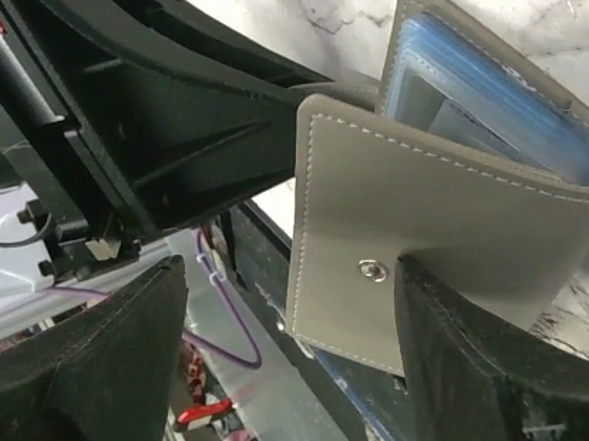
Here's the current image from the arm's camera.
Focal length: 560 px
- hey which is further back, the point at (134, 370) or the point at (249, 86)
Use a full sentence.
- Measured from the camera, the farther of the point at (134, 370) and the point at (249, 86) is the point at (249, 86).
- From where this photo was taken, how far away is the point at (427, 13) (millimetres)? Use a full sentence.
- From the lens, the point at (427, 13) is about 147 millimeters away.
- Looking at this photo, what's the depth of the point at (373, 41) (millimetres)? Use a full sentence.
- The picture puts the point at (373, 41) at a depth of 186 millimeters.
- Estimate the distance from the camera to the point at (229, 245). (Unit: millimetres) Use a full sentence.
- The distance between the camera and the point at (229, 245) comes out to 487 millimeters.
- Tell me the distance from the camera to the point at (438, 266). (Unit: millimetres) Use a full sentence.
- Along the camera's viewing axis, the point at (438, 266) is 140 millimeters out.
